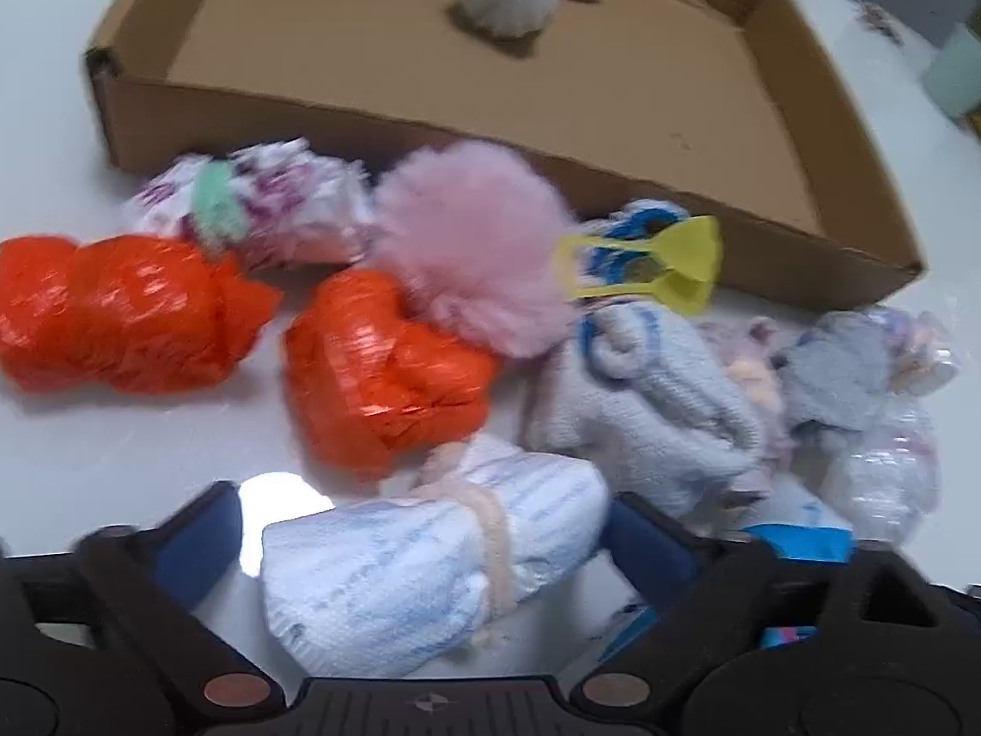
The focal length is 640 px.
What's the minimum gripper opening that fits around the pink fluffy ball at (467, 226), in centimetres? No need to be exact. Just the number. 5
If you measured from the camera, would the shallow cardboard box at (691, 86) or the pink fluffy ball at (467, 226) be closer? pink fluffy ball
